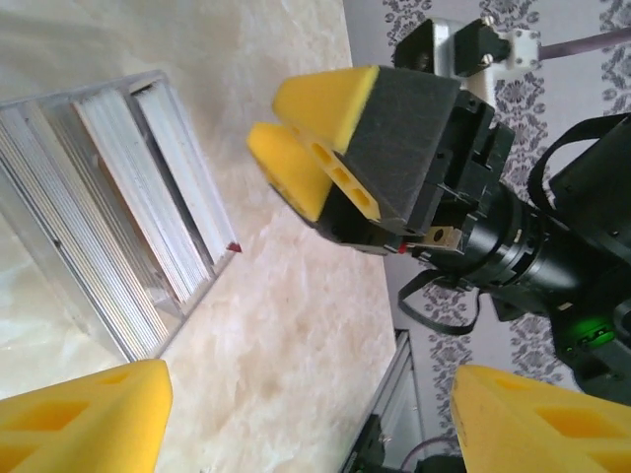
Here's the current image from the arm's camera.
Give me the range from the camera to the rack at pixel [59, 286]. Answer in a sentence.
The estimated depth of the rack at pixel [59, 286] from the camera is 18.1 centimeters.
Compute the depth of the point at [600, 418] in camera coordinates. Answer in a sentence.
Looking through the camera, the point at [600, 418] is about 6.7 centimeters away.
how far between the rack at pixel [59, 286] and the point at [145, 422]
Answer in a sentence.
The distance of the rack at pixel [59, 286] from the point at [145, 422] is about 13.1 centimeters.
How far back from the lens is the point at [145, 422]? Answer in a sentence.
The range from the camera to the point at [145, 422] is 8.0 centimeters.
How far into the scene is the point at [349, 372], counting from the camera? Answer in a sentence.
The estimated depth of the point at [349, 372] from the camera is 46.6 centimeters.
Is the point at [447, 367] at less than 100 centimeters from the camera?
yes
